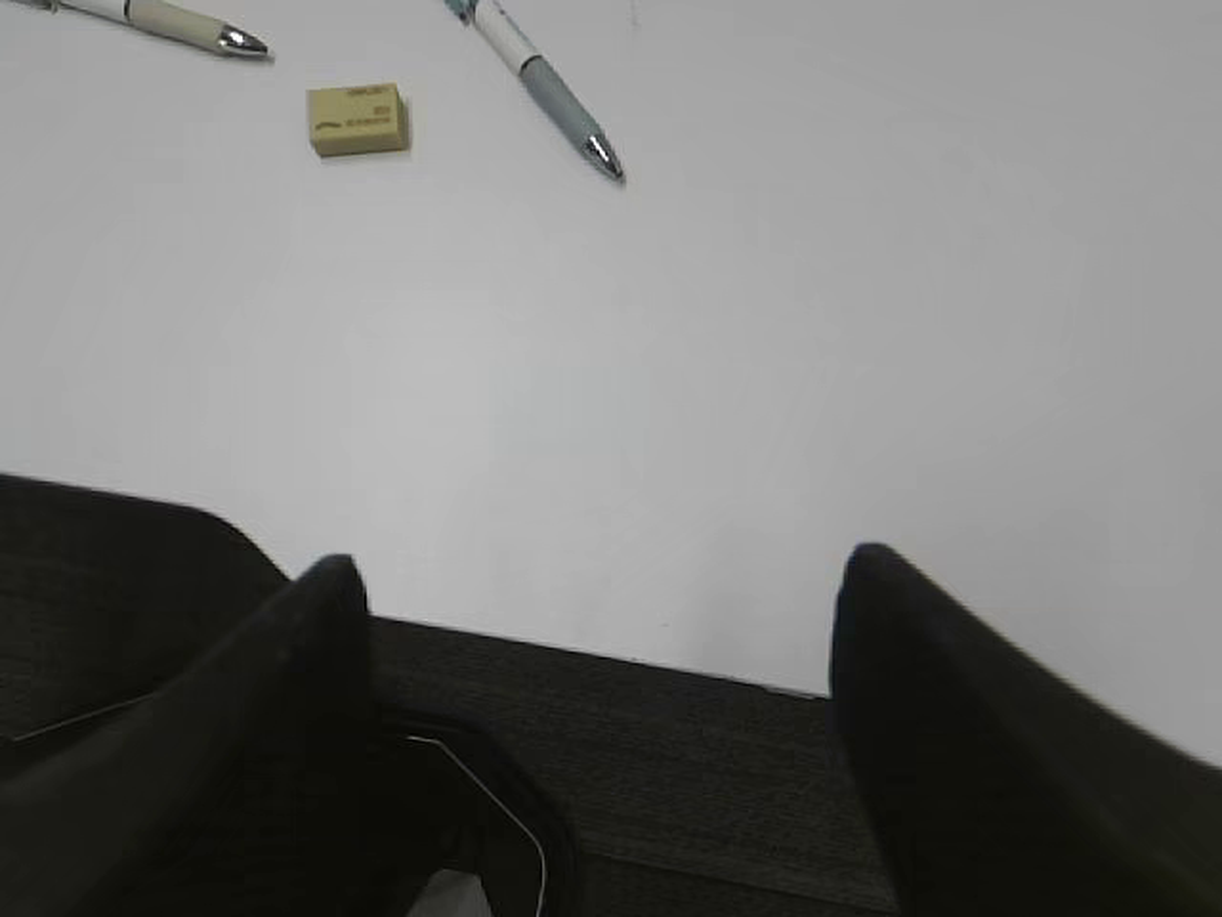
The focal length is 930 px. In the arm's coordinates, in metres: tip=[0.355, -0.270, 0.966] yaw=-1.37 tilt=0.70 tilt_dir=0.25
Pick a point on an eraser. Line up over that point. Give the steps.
Eraser: pixel (358, 119)
Where the gripper would land: (620, 660)
Gap right in the image ≈ -0.089 m
Gap up in the image ≈ 0.188 m
Image right, in the arm's axes = (cos(yaw), sin(yaw)) = (cos(-1.37), sin(-1.37)) = (0.199, -0.980)
Image up, in the arm's axes = (-sin(yaw), cos(yaw)) = (0.980, 0.199)
Move = gap right * image right + gap up * image up = -0.089 * (0.199, -0.980) + 0.188 * (0.980, 0.199) = (0.167, 0.125) m
Goal = tip + move = (0.355, -0.270) + (0.167, 0.125) = (0.522, -0.145) m
Distance to move = sqrt(0.167^2 + 0.125^2) = 0.209 m
Already lined up (within 0.02 m)? 0.209 >= 0.02, so no
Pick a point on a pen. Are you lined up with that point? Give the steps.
Pen: pixel (569, 119)
Where the gripper would land: (620, 660)
Gap right in the image ≈ -0.015 m
Gap up in the image ≈ 0.188 m
Image right, in the arm's axes = (cos(yaw), sin(yaw)) = (cos(-1.37), sin(-1.37)) = (0.199, -0.980)
Image up, in the arm's axes = (-sin(yaw), cos(yaw)) = (0.980, 0.199)
Move = gap right * image right + gap up * image up = -0.015 * (0.199, -0.980) + 0.188 * (0.980, 0.199) = (0.181, 0.052) m
Goal = tip + move = (0.355, -0.270) + (0.181, 0.052) = (0.536, -0.218) m
Distance to move = sqrt(0.181^2 + 0.052^2) = 0.188 m
Lined up (within 0.02 m)? 0.188 >= 0.02, so no
